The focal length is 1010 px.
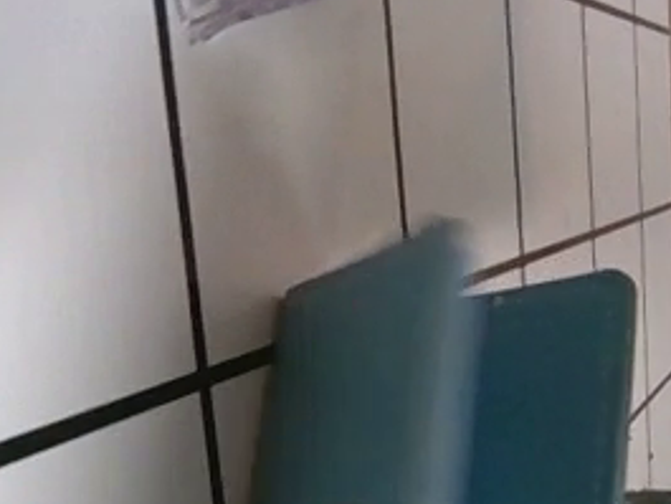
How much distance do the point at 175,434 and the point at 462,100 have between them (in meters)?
0.174

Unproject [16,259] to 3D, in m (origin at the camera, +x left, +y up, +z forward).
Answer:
(0.050, -0.001, 0.154)

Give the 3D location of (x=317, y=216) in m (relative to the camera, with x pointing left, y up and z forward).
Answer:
(0.004, 0.008, 0.240)

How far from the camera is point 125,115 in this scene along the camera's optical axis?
0.589 feet

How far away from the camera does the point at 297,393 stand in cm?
20.4

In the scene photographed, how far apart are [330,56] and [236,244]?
0.063 m

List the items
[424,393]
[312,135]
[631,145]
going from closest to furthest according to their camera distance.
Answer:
1. [424,393]
2. [312,135]
3. [631,145]

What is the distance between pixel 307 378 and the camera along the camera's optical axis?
20.1 cm

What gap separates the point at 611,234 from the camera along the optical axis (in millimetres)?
489

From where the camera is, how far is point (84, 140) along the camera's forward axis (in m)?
0.170

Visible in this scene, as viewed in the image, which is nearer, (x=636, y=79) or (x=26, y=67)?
(x=26, y=67)

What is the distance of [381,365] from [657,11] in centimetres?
48.0

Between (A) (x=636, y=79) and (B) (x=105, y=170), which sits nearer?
(B) (x=105, y=170)

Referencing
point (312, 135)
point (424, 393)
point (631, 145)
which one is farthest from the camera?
point (631, 145)

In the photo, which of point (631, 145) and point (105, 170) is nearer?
point (105, 170)

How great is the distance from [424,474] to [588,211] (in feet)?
1.055

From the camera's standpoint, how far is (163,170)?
0.188m

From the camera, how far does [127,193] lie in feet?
0.587

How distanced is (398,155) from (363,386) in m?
0.120

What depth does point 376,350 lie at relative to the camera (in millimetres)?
171

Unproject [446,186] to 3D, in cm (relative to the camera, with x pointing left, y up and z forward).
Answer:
(-3.3, 1.9, 31.1)

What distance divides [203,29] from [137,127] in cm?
2.8

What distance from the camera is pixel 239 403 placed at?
8.11 inches
